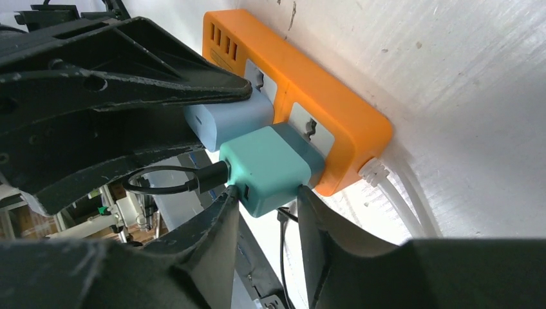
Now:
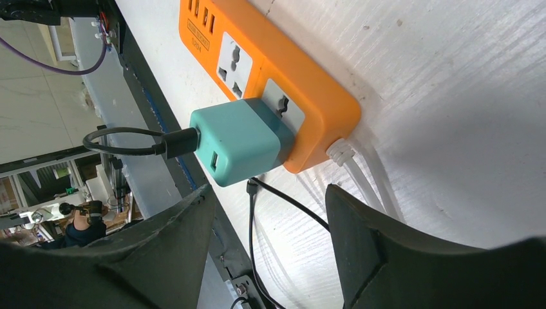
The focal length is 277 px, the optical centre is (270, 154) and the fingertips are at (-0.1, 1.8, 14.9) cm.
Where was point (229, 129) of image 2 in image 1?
[258, 159]
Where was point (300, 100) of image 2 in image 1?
[328, 122]
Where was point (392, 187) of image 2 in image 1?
[429, 203]
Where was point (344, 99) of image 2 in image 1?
[374, 118]
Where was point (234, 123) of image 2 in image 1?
[262, 152]
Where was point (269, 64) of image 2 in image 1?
[294, 87]
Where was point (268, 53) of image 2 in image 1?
[292, 77]
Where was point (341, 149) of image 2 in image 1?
[375, 170]
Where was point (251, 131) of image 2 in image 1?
[279, 158]
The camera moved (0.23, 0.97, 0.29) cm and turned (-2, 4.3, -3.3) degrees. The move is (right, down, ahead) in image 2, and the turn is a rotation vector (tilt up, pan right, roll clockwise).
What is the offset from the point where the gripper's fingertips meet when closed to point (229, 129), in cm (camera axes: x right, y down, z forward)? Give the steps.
In image 1: (258, 159)
Lens distortion: small
With the camera's turn undone = (258, 159) rotated by (2, -4.3, 3.3) degrees = (237, 148)
Disparity in y = 148 - 129 = 19 px
Pixels from centre = 148 - 154 = -6 px
Depth = (focal length * move down - pixels from centre * move ahead) / disparity = (277 * 0.97 - (-6) * 0.29) / 19 = (268.69 - (-1.74)) / 19 = 270.43 / 19 = 14.2 cm
Right of the camera = (x - centre x) * depth / focal length = (229 - 270) * 14.2 / 277 = -2.1 cm
Down from the camera = (y - centre y) * depth / focal length = (129 - 154) * 14.2 / 277 = -1.3 cm
Offset = (right, down, depth) - fingertips = (-2.1, -1.3, 14.2) - (-0.1, 1.8, 14.9) = (-2.0, -3.1, -0.7) cm
Between the fingers? no
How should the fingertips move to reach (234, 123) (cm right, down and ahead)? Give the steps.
In image 1: (262, 152)
Lens distortion: small
With the camera's turn undone = (262, 152) rotated by (2, -4.3, 3.3) degrees = (242, 141)
Disparity in y = 141 - 123 = 18 px
Pixels from centre = 141 - 154 = -13 px
Depth = (focal length * move down - pixels from centre * move ahead) / disparity = (277 * 0.97 - (-13) * 0.29) / 18 = (268.69 - (-3.77)) / 18 = 272.46 / 18 = 15.1 cm
Right of the camera = (x - centre x) * depth / focal length = (234 - 270) * 15.1 / 277 = -2.0 cm
Down from the camera = (y - centre y) * depth / focal length = (123 - 154) * 15.1 / 277 = -1.7 cm
Offset = (right, down, depth) - fingertips = (-2.0, -1.7, 15.1) - (-0.1, 1.8, 14.9) = (-1.9, -3.5, 0.2) cm
Between the fingers? no
